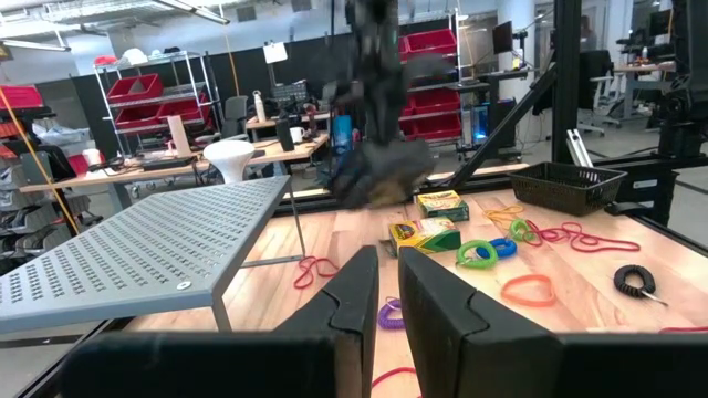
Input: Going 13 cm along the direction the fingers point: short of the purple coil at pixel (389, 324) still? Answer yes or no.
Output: yes
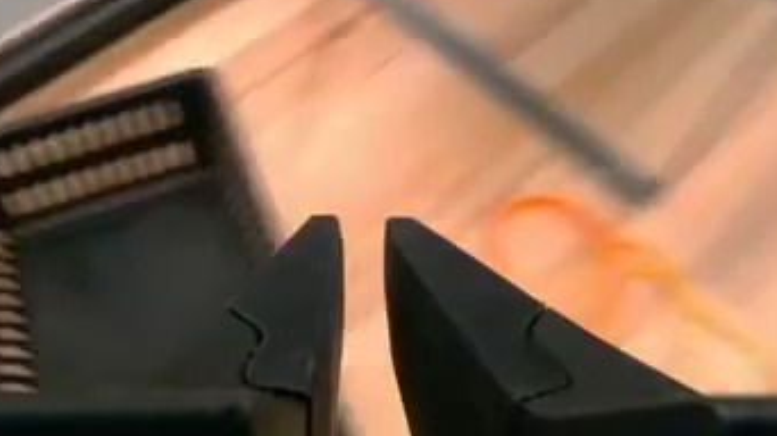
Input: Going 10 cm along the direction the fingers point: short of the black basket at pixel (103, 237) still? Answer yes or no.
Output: yes
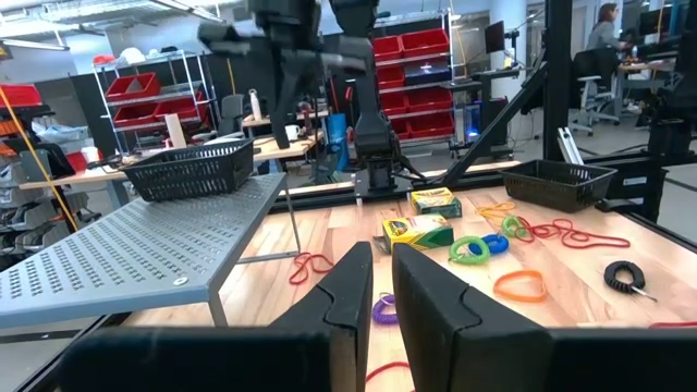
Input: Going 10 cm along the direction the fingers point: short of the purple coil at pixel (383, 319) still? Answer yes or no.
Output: yes
